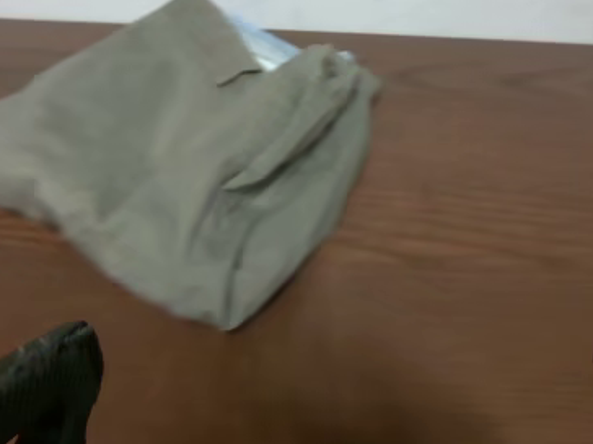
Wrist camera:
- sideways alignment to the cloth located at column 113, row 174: 145 millimetres left
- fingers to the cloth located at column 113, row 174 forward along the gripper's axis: 214 millimetres
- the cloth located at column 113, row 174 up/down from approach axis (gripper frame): 78 millimetres down
